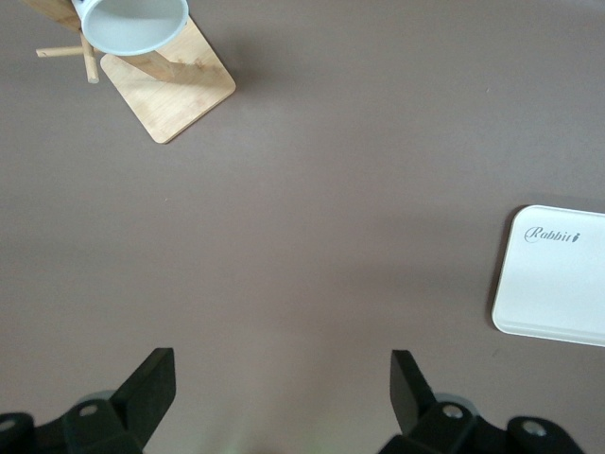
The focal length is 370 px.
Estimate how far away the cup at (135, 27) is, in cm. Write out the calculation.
Real size ≈ 8.2 cm
Opposite edges: (81, 27), (182, 27)
Apparent size = 182 - 81 = 101 px
Distance from the camera = focal length · real size / apparent size = 370 · 8.2 / 101 = 30.0 cm
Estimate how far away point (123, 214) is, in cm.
62.5
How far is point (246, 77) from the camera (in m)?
0.581
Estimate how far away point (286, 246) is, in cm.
62.3
